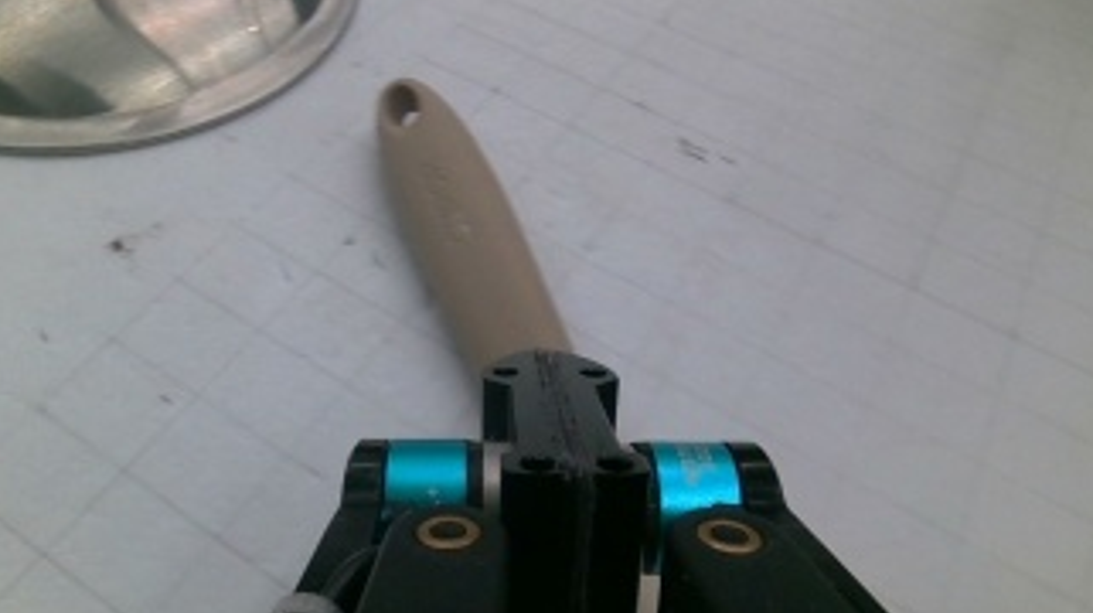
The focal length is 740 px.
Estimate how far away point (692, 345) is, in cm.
16.6
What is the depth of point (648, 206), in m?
0.19
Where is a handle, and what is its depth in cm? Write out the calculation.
Pixel: (471, 257)
Edge pixels: (410, 250), (508, 202)
Apparent span = sqrt((508 - 410)**2 + (250 - 202)**2) = 109 px
Real span ~ 2.5 cm
Distance from the camera = focal length * real span / apparent span = 740 * 2.5 / 109 = 17.0 cm
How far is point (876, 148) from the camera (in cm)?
20.5
